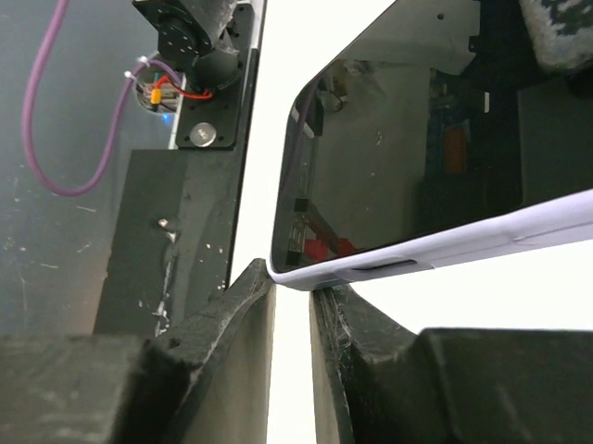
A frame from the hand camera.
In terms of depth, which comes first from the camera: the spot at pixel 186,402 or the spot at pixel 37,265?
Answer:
the spot at pixel 186,402
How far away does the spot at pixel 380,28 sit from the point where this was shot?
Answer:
4.1 inches
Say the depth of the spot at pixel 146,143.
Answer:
18.5 inches
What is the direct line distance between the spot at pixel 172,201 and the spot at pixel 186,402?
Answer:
16.4 inches
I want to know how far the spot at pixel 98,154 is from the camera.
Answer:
18.8 inches
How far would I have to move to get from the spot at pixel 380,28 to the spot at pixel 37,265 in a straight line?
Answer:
18.7 inches
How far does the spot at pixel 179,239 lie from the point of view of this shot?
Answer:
16.7 inches
